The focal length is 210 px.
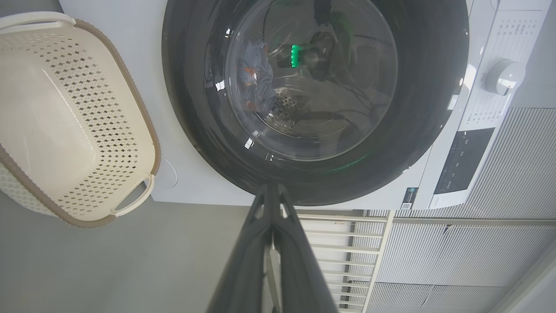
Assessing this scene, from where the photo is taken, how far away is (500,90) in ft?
1.03

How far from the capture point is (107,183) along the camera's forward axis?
394 millimetres

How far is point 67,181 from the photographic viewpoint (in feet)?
1.21

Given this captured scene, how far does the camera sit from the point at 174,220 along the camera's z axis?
25.67 inches

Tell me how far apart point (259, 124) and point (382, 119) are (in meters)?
0.22

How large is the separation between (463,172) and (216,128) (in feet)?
1.57

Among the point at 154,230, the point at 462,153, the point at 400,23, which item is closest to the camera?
the point at 400,23

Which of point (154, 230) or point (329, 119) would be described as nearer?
point (329, 119)

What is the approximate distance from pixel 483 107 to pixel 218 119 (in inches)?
17.39

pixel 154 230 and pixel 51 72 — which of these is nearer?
pixel 51 72

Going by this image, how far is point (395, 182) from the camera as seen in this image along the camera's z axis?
0.42 meters

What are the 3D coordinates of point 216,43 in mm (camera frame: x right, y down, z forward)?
(-96, -165, 325)

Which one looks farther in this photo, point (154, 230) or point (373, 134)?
point (154, 230)

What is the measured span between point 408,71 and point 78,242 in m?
0.63

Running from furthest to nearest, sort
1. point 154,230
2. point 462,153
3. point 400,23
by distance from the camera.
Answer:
1. point 154,230
2. point 462,153
3. point 400,23

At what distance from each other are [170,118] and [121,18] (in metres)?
0.18

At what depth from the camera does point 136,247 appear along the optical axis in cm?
50.6

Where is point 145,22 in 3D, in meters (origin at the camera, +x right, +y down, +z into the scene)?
(-0.213, -0.205, 0.331)

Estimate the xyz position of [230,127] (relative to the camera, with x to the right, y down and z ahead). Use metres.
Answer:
(-0.088, -0.043, 0.386)

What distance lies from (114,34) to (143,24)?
0.06 meters

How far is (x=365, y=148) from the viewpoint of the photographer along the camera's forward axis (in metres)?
0.38

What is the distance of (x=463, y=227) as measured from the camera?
63.6 centimetres

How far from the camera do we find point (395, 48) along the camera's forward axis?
29.9 centimetres
